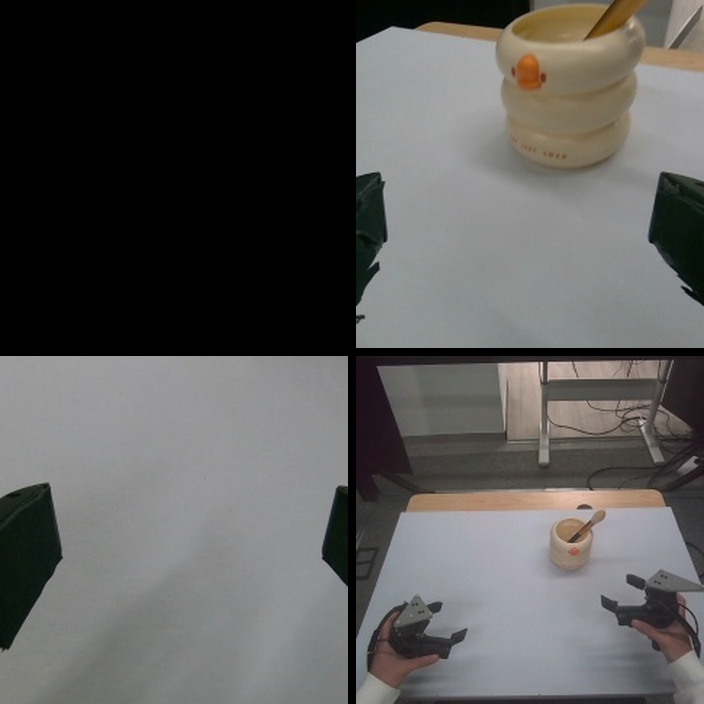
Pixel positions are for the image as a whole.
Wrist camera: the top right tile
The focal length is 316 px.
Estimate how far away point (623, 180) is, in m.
0.234
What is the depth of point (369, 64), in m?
0.489
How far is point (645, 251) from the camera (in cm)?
19.0
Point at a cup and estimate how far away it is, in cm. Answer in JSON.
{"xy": [569, 83], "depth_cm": 19.6}
